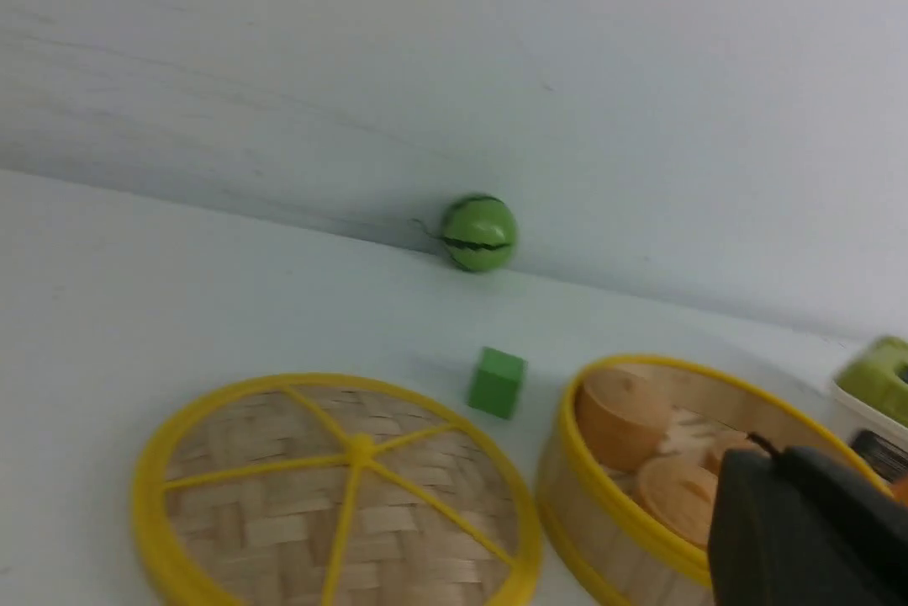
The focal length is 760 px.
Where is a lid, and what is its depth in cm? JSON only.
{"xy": [335, 497], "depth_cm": 38.5}
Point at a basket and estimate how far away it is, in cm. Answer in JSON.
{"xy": [596, 522], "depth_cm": 41.1}
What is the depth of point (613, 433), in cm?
46.5
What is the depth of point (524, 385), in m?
0.587
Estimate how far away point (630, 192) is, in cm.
78.5
